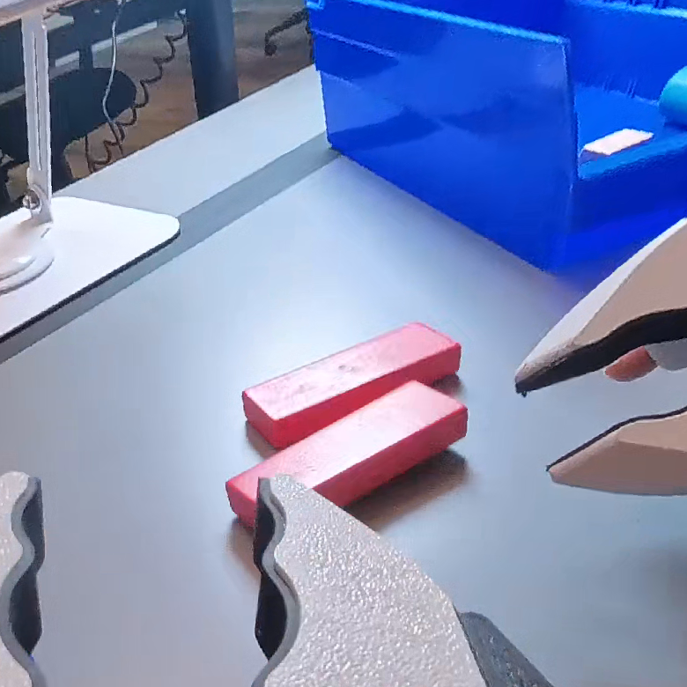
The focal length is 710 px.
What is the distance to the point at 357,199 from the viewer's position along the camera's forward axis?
526 millimetres

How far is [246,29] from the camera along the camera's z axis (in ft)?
16.16

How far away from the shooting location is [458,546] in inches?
9.94

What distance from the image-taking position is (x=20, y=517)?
3.95 inches

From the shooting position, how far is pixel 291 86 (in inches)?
30.85

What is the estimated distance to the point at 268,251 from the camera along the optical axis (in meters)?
0.47

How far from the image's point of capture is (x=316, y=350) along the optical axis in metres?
0.37

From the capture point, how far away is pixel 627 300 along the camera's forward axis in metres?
0.23
